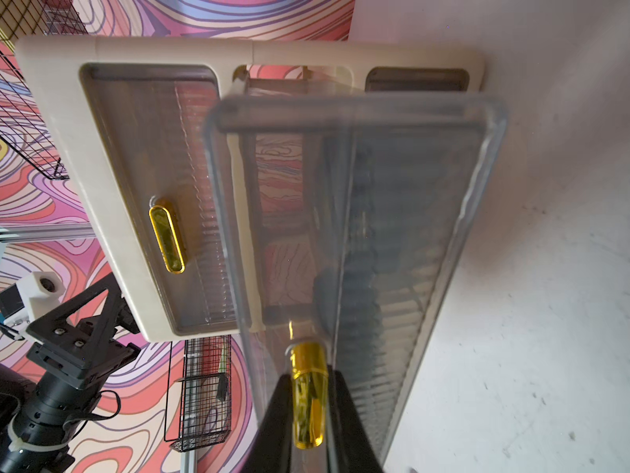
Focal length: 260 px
Is it the case that pixel 391,418 is closer to the camera than pixel 499,438?
a. No b. Yes
=> b. Yes
Could you estimate how far pixel 59,324 is from the camera?
a. 25.3 centimetres b. 53.3 centimetres
=> a. 25.3 centimetres
Estimate the true distance between pixel 249,46 and pixel 311,51.
a. 3.2 centimetres b. 1.5 centimetres c. 0.7 centimetres d. 0.3 centimetres
=> a. 3.2 centimetres
